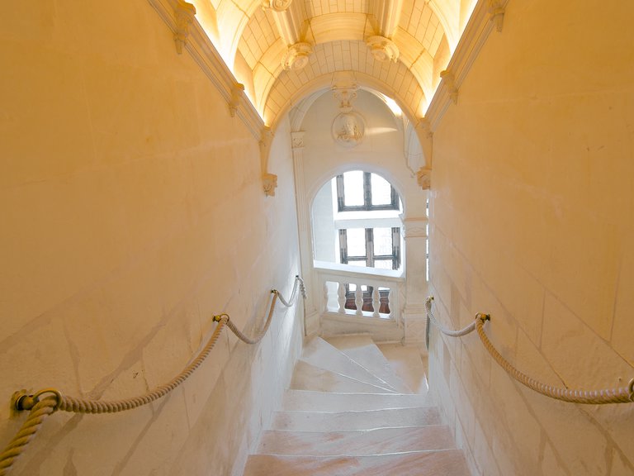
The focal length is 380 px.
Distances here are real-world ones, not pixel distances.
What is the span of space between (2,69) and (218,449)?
198 cm

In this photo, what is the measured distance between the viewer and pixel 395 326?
6406 millimetres

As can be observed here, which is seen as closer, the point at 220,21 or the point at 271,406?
the point at 220,21

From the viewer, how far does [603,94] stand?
935 millimetres

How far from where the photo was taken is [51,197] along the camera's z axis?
1.03 metres

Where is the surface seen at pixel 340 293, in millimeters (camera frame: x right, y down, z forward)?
(433, 974, 6643)

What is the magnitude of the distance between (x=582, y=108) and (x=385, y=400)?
3.76 meters

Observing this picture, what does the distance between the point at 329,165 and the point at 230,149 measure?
381 centimetres

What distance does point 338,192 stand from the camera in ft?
34.0

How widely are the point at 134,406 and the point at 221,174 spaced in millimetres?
1519

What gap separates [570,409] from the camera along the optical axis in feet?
3.93

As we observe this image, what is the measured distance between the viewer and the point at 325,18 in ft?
11.0

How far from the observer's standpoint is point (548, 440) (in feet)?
4.41

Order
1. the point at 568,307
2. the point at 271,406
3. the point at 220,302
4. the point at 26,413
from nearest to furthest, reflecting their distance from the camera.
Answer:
the point at 26,413 < the point at 568,307 < the point at 220,302 < the point at 271,406

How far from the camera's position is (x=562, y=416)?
49.2 inches

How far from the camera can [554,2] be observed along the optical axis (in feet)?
3.76

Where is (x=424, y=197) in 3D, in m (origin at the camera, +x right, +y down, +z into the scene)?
(1.78, -0.66, 6.12)

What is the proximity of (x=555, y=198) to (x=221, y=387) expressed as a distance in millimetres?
1950

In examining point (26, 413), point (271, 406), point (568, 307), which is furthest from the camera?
point (271, 406)

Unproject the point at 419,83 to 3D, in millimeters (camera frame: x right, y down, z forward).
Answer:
(939, -1401, 3380)

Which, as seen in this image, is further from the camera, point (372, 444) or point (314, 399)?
point (314, 399)

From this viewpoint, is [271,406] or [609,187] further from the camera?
[271,406]

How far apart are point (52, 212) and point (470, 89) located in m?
2.07
